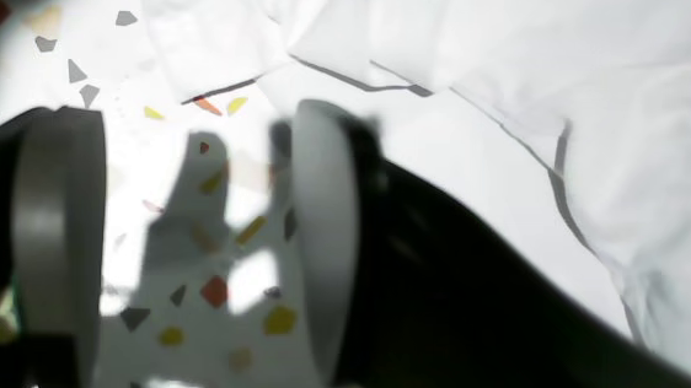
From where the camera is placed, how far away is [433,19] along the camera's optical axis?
27.6 centimetres

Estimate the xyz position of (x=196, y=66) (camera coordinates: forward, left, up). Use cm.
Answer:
(25.6, 5.8, 5.0)

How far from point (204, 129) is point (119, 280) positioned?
6.7cm

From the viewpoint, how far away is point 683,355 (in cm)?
28.3

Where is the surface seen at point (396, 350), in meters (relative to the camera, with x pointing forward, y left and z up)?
(0.091, -0.006, -0.020)

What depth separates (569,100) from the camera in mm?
290

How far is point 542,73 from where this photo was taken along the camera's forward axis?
0.290m

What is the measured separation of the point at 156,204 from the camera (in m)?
0.250

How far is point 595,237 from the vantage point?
0.284m

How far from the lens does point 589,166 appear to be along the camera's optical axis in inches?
11.29

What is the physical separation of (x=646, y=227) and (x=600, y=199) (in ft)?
0.064

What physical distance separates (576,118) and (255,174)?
0.419 ft

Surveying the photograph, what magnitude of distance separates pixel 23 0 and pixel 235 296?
0.475 feet

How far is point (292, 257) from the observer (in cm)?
26.0

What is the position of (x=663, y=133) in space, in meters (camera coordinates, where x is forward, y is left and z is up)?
(0.295, -0.119, 0.024)

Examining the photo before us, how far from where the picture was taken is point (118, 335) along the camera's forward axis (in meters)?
0.246

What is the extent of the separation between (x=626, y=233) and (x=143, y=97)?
19.1cm

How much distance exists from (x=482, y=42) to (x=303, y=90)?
0.075 meters
